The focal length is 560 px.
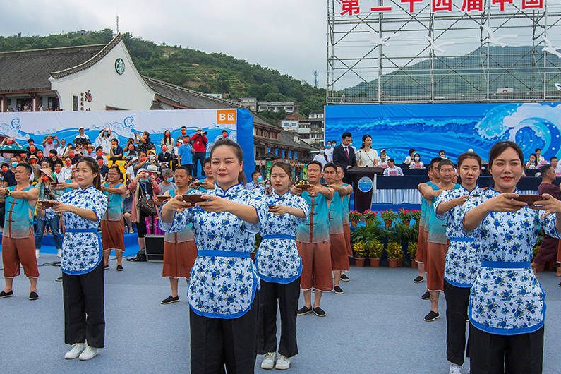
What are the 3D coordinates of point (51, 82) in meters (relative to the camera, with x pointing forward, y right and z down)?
(24.56, -9.74, -4.44)

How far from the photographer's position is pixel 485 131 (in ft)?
57.1

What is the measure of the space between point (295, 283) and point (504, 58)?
1748 centimetres

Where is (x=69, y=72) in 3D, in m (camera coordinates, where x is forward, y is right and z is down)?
(25.15, -9.21, -5.01)

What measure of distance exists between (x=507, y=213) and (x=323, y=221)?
350 centimetres

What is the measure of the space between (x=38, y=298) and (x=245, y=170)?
8.81 meters

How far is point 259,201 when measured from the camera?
2.98 metres

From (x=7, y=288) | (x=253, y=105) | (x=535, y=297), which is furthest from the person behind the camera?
(x=253, y=105)

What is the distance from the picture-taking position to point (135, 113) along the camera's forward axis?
15.7 meters

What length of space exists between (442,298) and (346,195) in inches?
69.4

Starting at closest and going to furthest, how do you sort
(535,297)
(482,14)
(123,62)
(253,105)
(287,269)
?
(535,297)
(287,269)
(482,14)
(123,62)
(253,105)

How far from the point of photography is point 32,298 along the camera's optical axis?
682 cm

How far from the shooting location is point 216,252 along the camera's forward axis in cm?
300

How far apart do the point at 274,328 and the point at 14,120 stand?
14.5 metres

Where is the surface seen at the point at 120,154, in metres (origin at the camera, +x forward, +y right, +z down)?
(15.22, -4.26, -0.87)

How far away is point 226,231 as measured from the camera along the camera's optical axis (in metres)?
2.96

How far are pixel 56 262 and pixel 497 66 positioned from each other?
52.0 ft

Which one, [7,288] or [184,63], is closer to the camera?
[7,288]

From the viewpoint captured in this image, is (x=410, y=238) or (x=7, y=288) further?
(x=410, y=238)

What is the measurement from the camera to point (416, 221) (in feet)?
29.9

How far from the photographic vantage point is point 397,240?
9081 mm

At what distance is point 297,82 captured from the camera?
60030 millimetres

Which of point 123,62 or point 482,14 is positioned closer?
point 482,14
